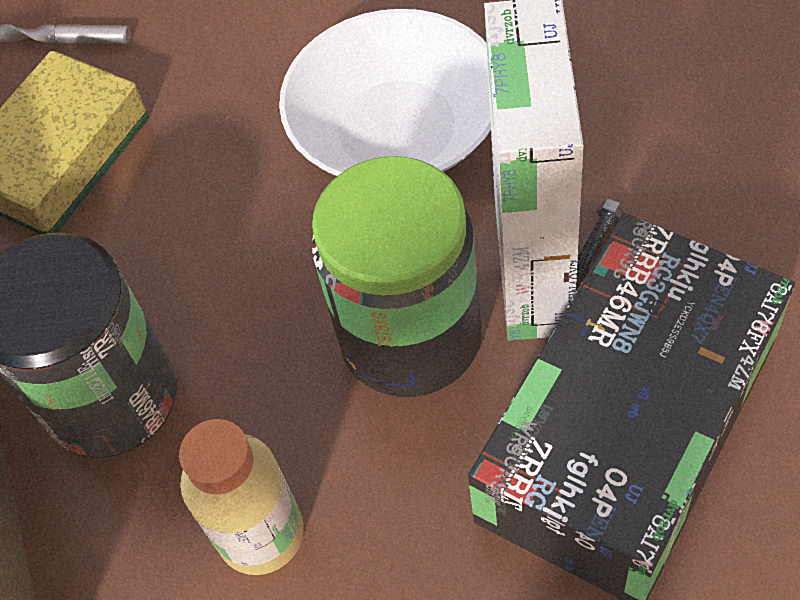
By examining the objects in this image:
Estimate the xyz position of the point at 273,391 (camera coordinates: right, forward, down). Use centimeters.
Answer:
(-6.8, 64.2, 4.9)

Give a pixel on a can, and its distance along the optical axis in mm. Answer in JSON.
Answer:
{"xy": [81, 346], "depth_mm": 542}

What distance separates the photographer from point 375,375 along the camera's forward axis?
61.2 cm

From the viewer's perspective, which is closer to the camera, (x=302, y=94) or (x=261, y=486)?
(x=261, y=486)

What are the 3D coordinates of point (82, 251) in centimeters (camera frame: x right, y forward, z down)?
(-15.1, 56.5, -2.3)

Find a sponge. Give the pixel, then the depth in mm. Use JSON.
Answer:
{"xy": [62, 139], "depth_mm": 704}

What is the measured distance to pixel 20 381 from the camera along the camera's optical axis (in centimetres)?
55.5

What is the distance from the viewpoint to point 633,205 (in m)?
0.680

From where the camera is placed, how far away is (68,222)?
71.4 centimetres

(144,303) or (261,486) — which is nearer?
(261,486)

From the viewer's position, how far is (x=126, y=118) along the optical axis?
727 mm

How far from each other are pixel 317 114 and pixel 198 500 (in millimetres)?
282

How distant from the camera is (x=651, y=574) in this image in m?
0.516

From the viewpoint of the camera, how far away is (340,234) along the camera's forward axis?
0.547 meters

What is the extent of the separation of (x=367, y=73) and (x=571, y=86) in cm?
24.7

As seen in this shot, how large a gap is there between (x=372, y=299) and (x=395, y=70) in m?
0.240

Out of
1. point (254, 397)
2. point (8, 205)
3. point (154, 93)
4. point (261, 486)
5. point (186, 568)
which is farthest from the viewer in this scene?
point (154, 93)

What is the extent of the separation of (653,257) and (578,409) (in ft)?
0.300

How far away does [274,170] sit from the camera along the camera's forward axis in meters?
0.719
